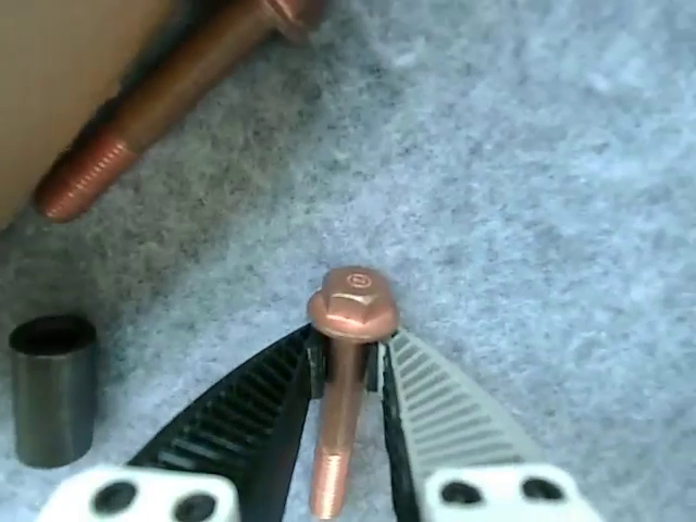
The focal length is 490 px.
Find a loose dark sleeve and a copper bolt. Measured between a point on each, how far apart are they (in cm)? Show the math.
Loose dark sleeve: at (53, 390), depth ≈ 11.2 cm
Copper bolt: at (346, 374), depth ≈ 11.3 cm
Offset in the image plane ≈ 6.7 cm
Depth offset = 11.3 − 11.2 = 0.1 cm
Distance = √(offset in the image plane² + depth offset²) = √(6.7² + 0.1²) = 6.7 cm
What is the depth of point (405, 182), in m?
0.103
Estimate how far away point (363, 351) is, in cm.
11.2
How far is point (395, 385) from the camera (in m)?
0.098
